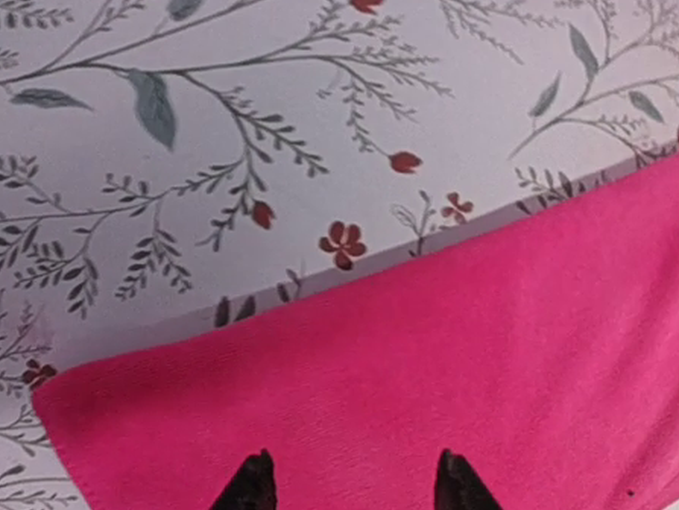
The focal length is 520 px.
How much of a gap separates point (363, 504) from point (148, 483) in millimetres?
79

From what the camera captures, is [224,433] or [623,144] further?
[623,144]

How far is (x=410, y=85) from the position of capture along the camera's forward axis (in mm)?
197

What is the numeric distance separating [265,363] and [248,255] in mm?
39

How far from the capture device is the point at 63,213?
0.591 ft

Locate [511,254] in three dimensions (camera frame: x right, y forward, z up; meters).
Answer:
(0.065, 0.189, 0.000)

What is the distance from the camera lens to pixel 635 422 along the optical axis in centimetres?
18.6

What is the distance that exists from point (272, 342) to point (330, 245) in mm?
41

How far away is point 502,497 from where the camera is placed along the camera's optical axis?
17.9cm

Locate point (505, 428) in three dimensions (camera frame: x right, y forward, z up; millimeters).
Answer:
(61, 181, -66)

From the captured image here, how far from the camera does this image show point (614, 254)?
0.193 metres

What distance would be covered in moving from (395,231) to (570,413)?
10.0cm

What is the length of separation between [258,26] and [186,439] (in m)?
0.162

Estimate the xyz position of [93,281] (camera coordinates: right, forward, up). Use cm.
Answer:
(-9.2, 17.9, -1.1)

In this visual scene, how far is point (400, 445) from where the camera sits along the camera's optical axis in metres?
0.178

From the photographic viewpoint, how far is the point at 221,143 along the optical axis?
18.8cm

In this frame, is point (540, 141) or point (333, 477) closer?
point (333, 477)

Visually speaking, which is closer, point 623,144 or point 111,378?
point 111,378

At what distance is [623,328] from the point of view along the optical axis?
0.623 ft

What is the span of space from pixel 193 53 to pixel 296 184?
69 millimetres

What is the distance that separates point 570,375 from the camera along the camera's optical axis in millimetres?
185
